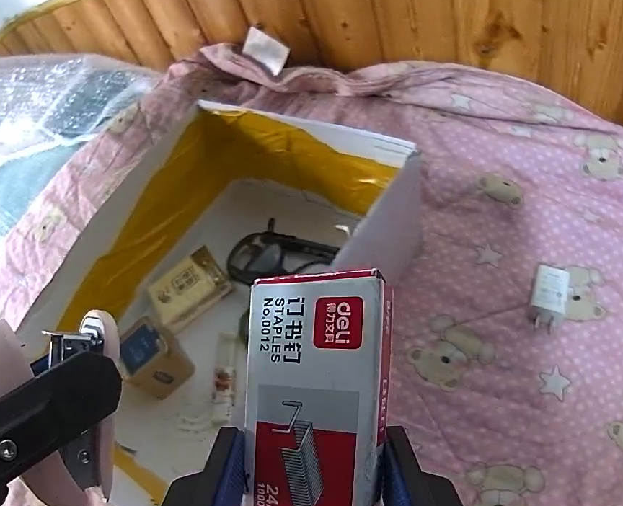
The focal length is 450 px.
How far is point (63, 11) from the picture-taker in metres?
0.661

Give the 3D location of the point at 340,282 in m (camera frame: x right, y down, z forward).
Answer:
(0.007, 0.007, 0.111)

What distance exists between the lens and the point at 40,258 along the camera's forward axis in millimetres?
525

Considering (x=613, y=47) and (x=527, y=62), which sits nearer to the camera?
(x=613, y=47)

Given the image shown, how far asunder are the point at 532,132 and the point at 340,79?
22.8 cm

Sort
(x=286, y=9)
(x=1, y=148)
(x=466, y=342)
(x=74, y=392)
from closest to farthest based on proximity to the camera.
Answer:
(x=74, y=392)
(x=466, y=342)
(x=286, y=9)
(x=1, y=148)

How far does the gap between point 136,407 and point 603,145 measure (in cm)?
52.9

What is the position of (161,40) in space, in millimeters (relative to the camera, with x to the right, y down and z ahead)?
(-240, -357, 641)

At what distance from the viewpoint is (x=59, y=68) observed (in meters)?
0.689

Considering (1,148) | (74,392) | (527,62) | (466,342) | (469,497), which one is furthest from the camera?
(1,148)

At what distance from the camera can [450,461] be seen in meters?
0.287

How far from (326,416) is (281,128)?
310mm

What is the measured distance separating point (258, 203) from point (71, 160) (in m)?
0.333

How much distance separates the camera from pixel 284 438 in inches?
4.18

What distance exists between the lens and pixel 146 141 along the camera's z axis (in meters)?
0.581

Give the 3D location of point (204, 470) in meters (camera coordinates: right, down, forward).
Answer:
(-0.025, 0.049, 0.091)

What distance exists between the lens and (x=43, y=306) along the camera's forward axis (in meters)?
0.329

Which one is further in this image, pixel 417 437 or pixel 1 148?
pixel 1 148

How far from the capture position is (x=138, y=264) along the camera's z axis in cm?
41.3

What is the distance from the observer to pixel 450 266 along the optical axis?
384 mm

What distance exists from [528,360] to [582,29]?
31.9 cm

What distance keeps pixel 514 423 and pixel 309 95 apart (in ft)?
1.456

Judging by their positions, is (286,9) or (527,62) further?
(286,9)
